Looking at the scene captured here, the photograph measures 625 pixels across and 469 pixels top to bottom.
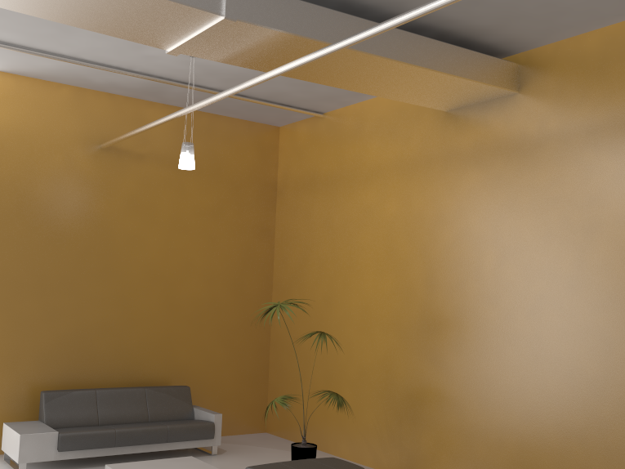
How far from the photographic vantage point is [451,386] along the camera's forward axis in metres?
7.67

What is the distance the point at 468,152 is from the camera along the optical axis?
775cm

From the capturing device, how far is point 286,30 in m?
5.65

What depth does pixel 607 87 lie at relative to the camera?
6488 mm

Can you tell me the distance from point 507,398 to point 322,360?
3.02 m

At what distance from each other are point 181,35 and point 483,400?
454cm

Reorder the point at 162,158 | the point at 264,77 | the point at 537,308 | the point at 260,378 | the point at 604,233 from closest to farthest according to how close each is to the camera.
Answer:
1. the point at 264,77
2. the point at 604,233
3. the point at 537,308
4. the point at 162,158
5. the point at 260,378

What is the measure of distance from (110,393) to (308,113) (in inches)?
174

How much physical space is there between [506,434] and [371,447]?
205cm

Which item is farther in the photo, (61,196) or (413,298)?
(61,196)

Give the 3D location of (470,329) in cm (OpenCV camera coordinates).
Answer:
(163, 98, 753)

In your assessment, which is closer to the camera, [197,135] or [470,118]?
[470,118]

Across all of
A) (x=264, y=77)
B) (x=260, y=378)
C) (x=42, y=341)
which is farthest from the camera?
(x=260, y=378)

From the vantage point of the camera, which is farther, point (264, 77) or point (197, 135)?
point (197, 135)

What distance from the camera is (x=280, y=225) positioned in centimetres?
1061

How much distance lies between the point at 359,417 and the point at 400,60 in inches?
177

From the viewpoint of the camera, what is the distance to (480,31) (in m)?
6.77

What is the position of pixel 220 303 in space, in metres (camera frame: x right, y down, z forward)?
(-1.30, 0.97, 10.12)

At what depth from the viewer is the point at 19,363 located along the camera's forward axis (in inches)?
335

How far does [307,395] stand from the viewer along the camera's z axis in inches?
383

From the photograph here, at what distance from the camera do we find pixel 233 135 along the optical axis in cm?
1037

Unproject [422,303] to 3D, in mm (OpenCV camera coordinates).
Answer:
(1229, 771, 8121)

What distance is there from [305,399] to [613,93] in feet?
18.1
